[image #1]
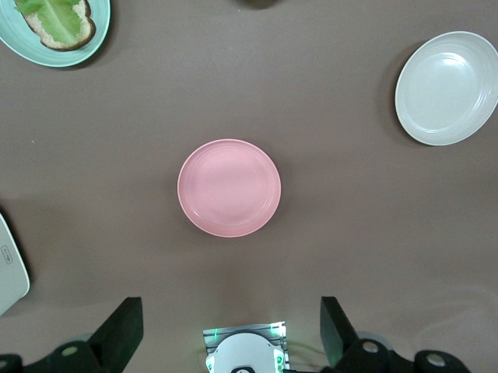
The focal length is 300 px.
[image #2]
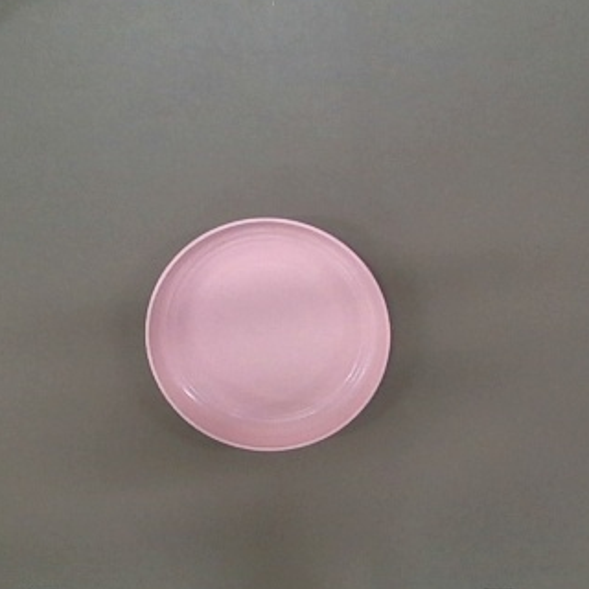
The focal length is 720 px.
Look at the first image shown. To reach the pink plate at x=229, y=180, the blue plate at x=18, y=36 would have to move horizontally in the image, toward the right.
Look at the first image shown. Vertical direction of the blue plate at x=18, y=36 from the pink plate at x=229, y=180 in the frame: up
